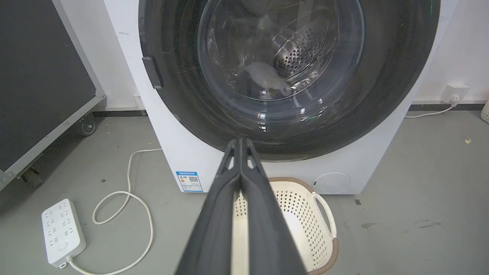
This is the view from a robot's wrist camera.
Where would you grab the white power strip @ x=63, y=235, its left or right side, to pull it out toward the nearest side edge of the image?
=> left
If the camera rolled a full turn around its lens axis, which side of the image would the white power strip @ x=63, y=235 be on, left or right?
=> left
